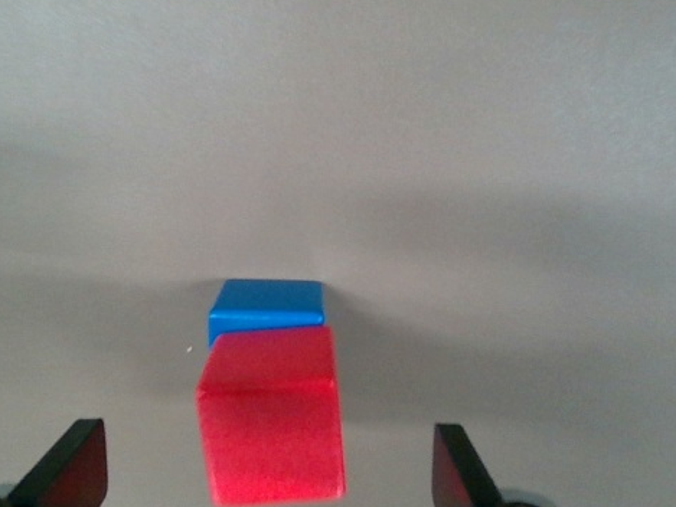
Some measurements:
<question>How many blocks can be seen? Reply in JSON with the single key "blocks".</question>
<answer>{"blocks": 2}</answer>
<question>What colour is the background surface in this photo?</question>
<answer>Grey</answer>
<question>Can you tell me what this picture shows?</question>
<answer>A red block and a blue block sit close together against a plain grey surface, with the dark tips of a gripper at either side.</answer>
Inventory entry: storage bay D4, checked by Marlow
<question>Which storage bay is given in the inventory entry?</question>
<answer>D4</answer>
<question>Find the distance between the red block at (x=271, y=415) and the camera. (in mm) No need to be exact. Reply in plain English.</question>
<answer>189mm.</answer>
